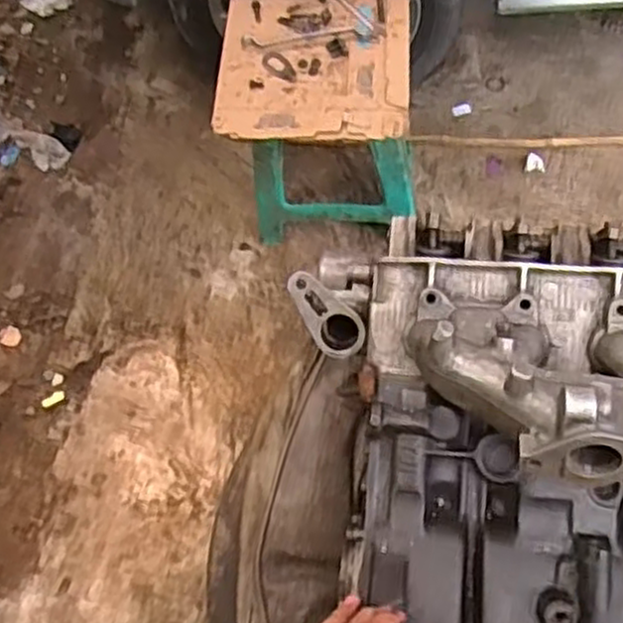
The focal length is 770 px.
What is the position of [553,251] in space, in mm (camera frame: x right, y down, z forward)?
(202, -50, 633)

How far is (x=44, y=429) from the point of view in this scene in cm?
142.0

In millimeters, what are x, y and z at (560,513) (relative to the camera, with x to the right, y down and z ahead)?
(187, 152, 581)

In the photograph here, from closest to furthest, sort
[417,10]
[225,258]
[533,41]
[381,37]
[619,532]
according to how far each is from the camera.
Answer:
[619,532], [381,37], [417,10], [225,258], [533,41]

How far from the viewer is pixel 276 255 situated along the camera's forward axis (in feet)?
5.067

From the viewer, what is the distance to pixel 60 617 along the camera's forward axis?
127.6 centimetres

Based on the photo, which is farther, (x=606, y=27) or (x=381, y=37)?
(x=606, y=27)

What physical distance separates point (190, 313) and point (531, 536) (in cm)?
101.9

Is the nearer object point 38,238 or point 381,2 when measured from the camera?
point 381,2

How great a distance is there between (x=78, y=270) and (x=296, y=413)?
2.758ft

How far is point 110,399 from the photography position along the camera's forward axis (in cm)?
143.7

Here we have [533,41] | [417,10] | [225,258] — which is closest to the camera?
[417,10]

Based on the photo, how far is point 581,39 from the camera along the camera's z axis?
66.86 inches

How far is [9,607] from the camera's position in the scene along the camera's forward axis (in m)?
1.284

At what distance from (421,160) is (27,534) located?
3.356 feet

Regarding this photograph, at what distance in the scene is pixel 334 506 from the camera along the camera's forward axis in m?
0.765

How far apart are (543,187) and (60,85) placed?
41.87 inches

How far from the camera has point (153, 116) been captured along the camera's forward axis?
1674mm

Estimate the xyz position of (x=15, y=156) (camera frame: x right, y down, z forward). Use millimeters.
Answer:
(-618, -325, 1628)

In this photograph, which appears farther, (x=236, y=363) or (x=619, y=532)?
(x=236, y=363)

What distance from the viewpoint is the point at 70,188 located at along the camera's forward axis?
1601 millimetres

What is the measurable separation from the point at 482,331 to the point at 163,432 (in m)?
0.955

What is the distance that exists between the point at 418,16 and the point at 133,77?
0.672m
